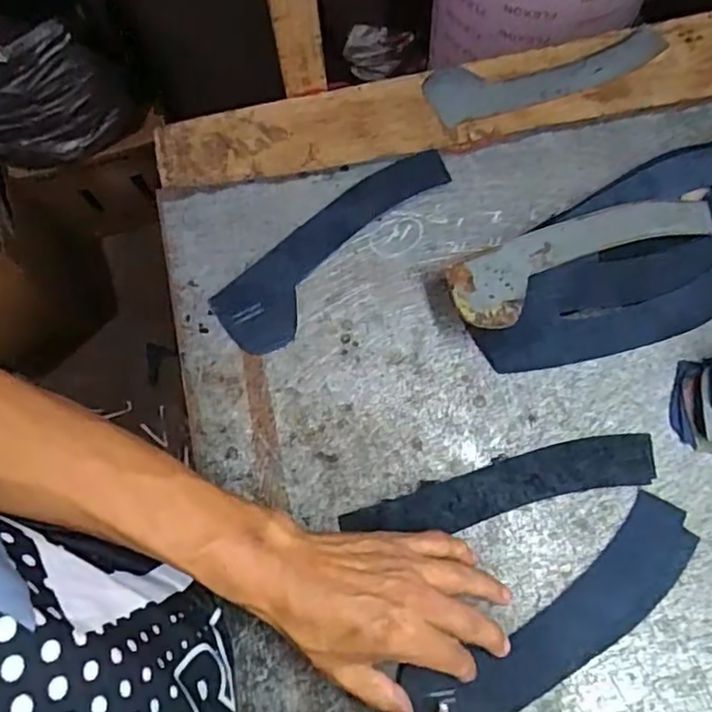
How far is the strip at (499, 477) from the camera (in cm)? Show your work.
Edges: (340, 529), (652, 451)
Physical size ≈ 22.6 cm
Apparent size = √((652 − 340)² + (529 − 451)²) = 322 px
Focal length ≈ 630 px
Depth = focal length × physical size ÷ apparent size = 630 × 22.6 ÷ 322 = 44.2 cm
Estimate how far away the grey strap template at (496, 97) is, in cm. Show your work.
Edges: (428, 103), (664, 38)
Physical size ≈ 22.3 cm
Apparent size = √((664 − 428)² + (103 − 38)²) = 245 px
Depth = focal length × physical size ÷ apparent size = 630 × 22.3 ÷ 245 = 57.3 cm
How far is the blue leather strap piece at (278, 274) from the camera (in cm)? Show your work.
Edges: (229, 336), (443, 163)
Physical size ≈ 22.4 cm
Apparent size = √((443 − 229)² + (336 − 163)²) = 275 px
Depth = focal length × physical size ÷ apparent size = 630 × 22.4 ÷ 275 = 51.3 cm
